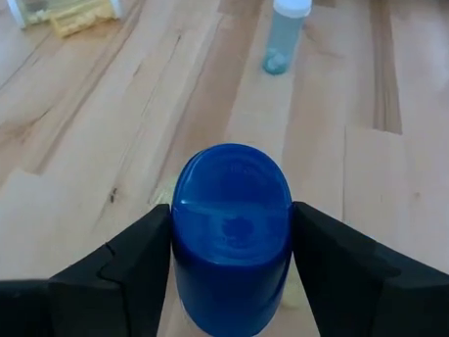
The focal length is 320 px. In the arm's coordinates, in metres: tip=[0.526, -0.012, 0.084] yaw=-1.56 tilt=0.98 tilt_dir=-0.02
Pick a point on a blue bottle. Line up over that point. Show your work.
Blue bottle: at (232, 201)
Where the gripper would land: (229, 218)
Gap right in the image ≈ -0.001 m
Gap up in the image ≈ 0.002 m
Image right, in the arm's axes = (cos(yaw), sin(yaw)) = (cos(-1.56), sin(-1.56)) = (0.011, -1.000)
Image up, in the arm's axes = (-sin(yaw), cos(yaw)) = (1.000, 0.011)
Move = gap right * image right + gap up * image up = -0.001 * (0.011, -1.000) + 0.002 * (1.000, 0.011) = (0.002, 0.001) m
Target = tip + move = (0.526, -0.012) + (0.002, 0.001) = (0.528, -0.011) m
Length of the move = sqrt(0.002^2 + 0.001^2) = 0.002 m
Lined up already (within 0.02 m)? 0.002 < 0.02, so yes
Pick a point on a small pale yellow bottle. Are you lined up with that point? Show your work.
Small pale yellow bottle: at (97, 9)
Where the gripper would land: (229, 218)
Gap right in the image ≈ -0.105 m
Gap up in the image ≈ 0.244 m
Image right, in the arm's axes = (cos(yaw), sin(yaw)) = (cos(-1.56), sin(-1.56)) = (0.011, -1.000)
Image up, in the arm's axes = (-sin(yaw), cos(yaw)) = (1.000, 0.011)
Move = gap right * image right + gap up * image up = -0.105 * (0.011, -1.000) + 0.244 * (1.000, 0.011) = (0.243, 0.108) m
Target = tip + move = (0.526, -0.012) + (0.243, 0.108) = (0.769, 0.096) m
Length of the move = sqrt(0.243^2 + 0.108^2) = 0.266 m
Lined up (within 0.02 m)? 0.266 >= 0.02, so no
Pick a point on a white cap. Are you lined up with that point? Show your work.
White cap: at (292, 2)
Where the gripper would land: (229, 218)
Gap right in the image ≈ 0.058 m
Gap up in the image ≈ 0.180 m
Image right, in the arm's axes = (cos(yaw), sin(yaw)) = (cos(-1.56), sin(-1.56)) = (0.011, -1.000)
Image up, in the arm's axes = (-sin(yaw), cos(yaw)) = (1.000, 0.011)
Move = gap right * image right + gap up * image up = 0.058 * (0.011, -1.000) + 0.180 * (1.000, 0.011) = (0.181, -0.056) m
Target = tip + move = (0.526, -0.012) + (0.181, -0.056) = (0.707, -0.068) m
Length of the move = sqrt(0.181^2 + (-0.056)^2) = 0.189 m
Lined up (within 0.02 m)? 0.189 >= 0.02, so no
